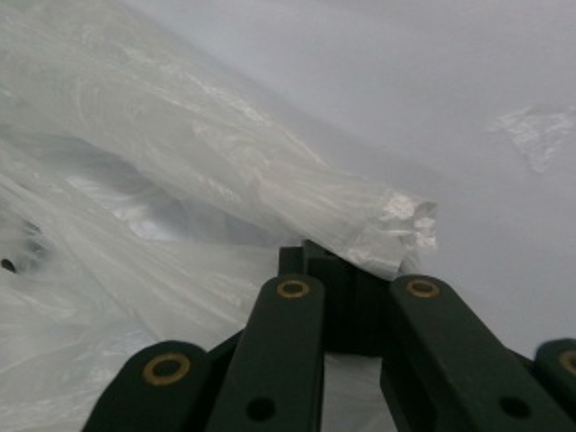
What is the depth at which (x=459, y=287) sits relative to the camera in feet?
0.344

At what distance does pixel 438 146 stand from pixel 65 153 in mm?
116

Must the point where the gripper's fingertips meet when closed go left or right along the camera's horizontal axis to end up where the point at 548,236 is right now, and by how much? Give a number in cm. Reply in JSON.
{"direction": "right", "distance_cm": 5.6}

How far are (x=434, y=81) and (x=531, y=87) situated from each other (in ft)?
0.096

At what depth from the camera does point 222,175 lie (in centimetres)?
10.8

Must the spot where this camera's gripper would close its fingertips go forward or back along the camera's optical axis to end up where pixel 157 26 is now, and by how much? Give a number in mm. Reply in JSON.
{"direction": "forward", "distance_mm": 28}

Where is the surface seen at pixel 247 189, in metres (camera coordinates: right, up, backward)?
(-0.010, 0.007, -0.103)

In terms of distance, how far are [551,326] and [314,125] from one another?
0.088m

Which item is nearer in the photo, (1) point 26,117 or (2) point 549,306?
(2) point 549,306

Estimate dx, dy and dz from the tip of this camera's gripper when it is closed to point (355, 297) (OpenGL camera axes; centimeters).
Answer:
(-0.2, -1.1, 3.1)

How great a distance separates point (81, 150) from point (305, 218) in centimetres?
7.7

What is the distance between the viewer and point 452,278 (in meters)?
0.105

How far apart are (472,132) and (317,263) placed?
2.73 inches

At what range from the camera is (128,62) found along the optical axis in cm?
13.3

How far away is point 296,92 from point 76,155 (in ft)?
0.235

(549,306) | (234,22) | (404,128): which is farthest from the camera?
(234,22)

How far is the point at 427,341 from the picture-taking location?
5.9 cm

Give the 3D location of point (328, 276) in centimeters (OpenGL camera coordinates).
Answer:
(0.9, -1.2, -8.1)

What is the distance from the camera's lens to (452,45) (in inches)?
4.87

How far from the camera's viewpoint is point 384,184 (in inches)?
4.04

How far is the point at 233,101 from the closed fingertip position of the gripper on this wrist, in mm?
52

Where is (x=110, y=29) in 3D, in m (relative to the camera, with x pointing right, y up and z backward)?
(-0.062, 0.066, -0.141)

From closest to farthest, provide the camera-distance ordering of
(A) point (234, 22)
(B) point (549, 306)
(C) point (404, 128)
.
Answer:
(B) point (549, 306), (C) point (404, 128), (A) point (234, 22)

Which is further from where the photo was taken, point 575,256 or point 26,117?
point 26,117

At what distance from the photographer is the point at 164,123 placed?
11.9cm

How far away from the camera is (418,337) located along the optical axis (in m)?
0.060
